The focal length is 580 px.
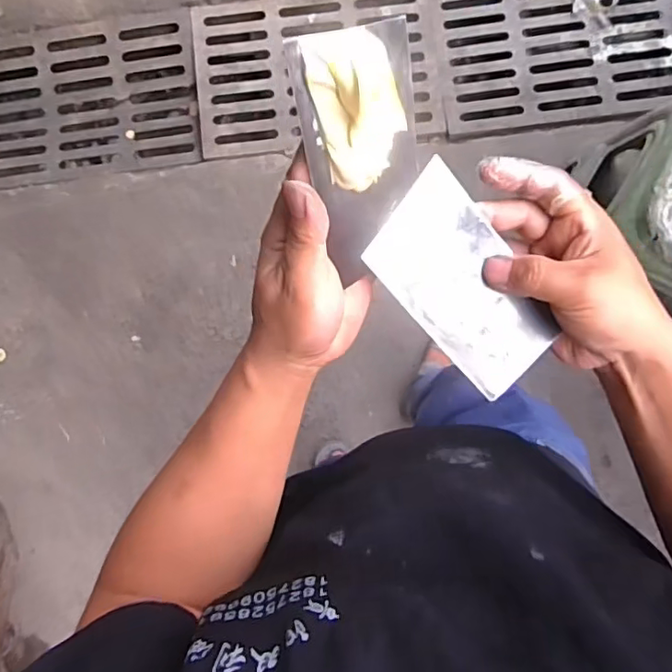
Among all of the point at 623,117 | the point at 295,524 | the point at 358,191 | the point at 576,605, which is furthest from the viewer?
the point at 623,117

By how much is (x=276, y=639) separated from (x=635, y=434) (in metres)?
0.26

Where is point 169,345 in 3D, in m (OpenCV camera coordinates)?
(-0.428, 0.025, 1.482)

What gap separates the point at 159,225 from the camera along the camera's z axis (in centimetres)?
141.4

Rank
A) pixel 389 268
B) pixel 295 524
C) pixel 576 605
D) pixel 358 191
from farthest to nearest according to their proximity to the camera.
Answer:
pixel 295 524
pixel 389 268
pixel 358 191
pixel 576 605

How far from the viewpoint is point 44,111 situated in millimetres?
1585

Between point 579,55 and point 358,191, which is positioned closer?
point 358,191

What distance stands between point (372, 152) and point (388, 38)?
0.05 metres

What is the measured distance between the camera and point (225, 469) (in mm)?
354

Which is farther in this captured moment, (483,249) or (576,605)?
(483,249)

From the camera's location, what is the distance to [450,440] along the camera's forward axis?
0.44 metres

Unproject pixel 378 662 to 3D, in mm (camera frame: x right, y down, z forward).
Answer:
(17, 133, 235)

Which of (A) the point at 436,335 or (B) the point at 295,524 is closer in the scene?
(A) the point at 436,335

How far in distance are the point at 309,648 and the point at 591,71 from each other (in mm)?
1632

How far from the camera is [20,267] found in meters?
1.50

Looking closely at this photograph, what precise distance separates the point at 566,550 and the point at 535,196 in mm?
203

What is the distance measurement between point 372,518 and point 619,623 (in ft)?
0.51

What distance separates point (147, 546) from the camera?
36.6 cm

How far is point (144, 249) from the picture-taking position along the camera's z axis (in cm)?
141.8

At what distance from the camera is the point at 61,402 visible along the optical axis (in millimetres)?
1467

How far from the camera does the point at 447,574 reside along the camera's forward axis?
1.004 ft

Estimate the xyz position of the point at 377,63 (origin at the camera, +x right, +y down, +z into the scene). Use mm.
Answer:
(20, -131, 277)

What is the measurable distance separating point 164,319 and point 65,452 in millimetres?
425
